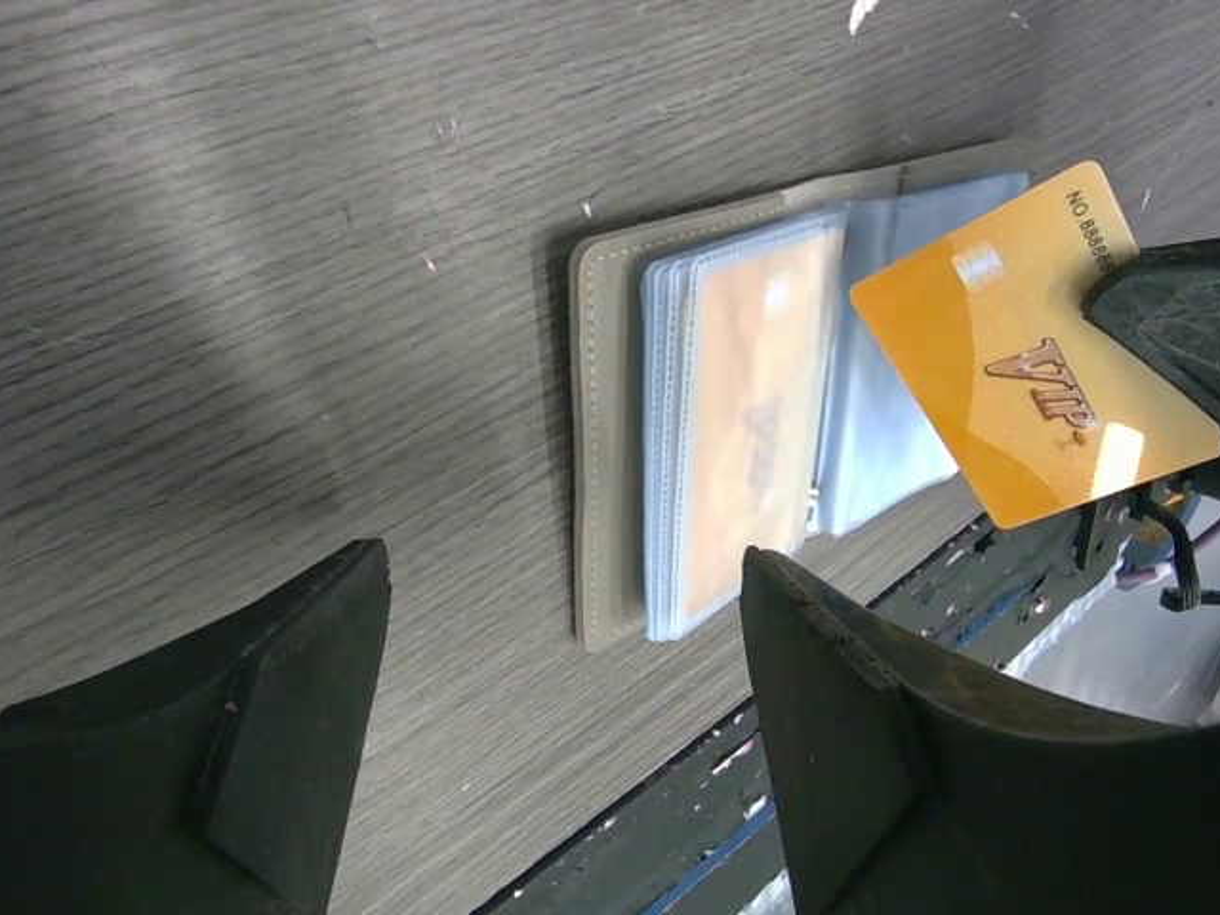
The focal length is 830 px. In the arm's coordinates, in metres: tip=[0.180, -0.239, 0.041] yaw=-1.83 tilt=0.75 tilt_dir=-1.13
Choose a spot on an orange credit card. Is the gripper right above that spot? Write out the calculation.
Orange credit card: pixel (1060, 420)
Spot straight below the gripper: (474, 498)
Error right in the image: about 0.124 m
Error up in the image: about 0.009 m
Image right, in the arm's axes = (cos(yaw), sin(yaw)) = (cos(-1.83), sin(-1.83)) = (-0.256, -0.967)
Image up, in the arm's axes = (-sin(yaw), cos(yaw)) = (0.967, -0.256)
Move = error right * image right + error up * image up = 0.124 * (-0.256, -0.967) + 0.009 * (0.967, -0.256) = (-0.023, -0.122) m
Target = tip + move = (0.180, -0.239) + (-0.023, -0.122) = (0.157, -0.361) m
Length of the move = sqrt((-0.023)^2 + (-0.122)^2) = 0.124 m
Lined up (within 0.02 m)? 0.124 >= 0.02, so no
